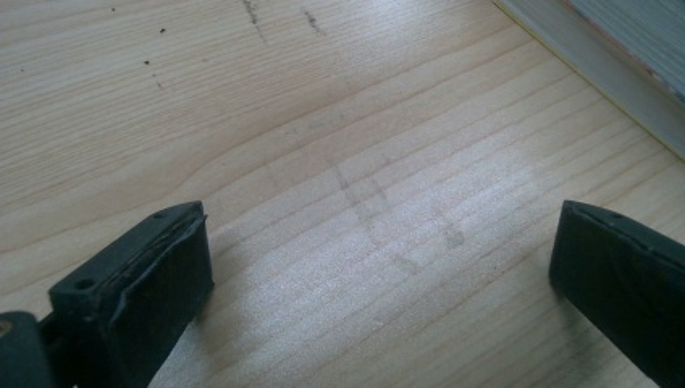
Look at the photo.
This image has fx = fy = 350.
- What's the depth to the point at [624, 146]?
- 0.114 m
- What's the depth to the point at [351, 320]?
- 0.092 m
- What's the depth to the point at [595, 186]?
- 0.108 m
